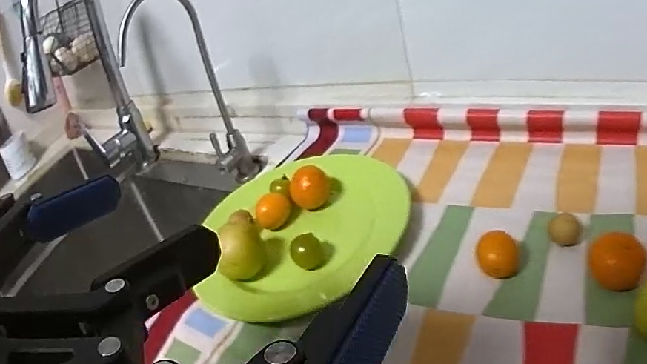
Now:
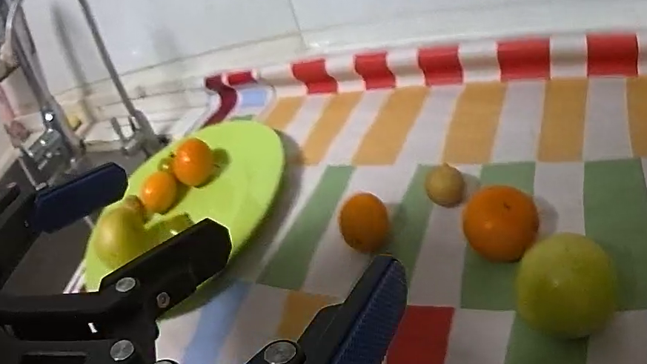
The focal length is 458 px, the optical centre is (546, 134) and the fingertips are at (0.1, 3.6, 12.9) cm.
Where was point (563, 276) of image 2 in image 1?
out of view
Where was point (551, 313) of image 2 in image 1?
out of view
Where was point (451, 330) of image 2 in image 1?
[578, 341]
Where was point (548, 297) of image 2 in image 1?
out of view
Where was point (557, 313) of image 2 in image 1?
out of view
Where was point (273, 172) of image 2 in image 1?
[401, 205]
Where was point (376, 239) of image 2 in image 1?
[511, 269]
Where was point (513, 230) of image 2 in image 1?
[632, 266]
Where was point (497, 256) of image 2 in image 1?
[615, 286]
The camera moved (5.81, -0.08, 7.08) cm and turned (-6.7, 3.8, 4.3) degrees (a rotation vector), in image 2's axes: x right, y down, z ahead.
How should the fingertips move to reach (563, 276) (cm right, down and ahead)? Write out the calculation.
Match in image 1: out of view, so can't triangulate
Depth by eye ≈ 19.0 cm
Right of the camera ≈ 0.7 cm
Down from the camera ≈ 6.1 cm
From the fingertips = (right, down, depth) − fingertips = (0.7, 6.1, 19.0) − (0.1, 3.6, 12.9) = (0.6, 2.5, 6.1) cm
Is that point where the fingertips would close? no
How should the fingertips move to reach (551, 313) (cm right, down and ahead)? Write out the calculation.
Match in image 1: out of view, so can't triangulate
Depth by eye ≈ 18.9 cm
Right of the camera ≈ 0.2 cm
Down from the camera ≈ 7.8 cm
From the fingertips = (right, down, depth) − fingertips = (0.2, 7.8, 18.9) − (0.1, 3.6, 12.9) = (0.1, 4.2, 6.0) cm
Is that point where the fingertips would close? no
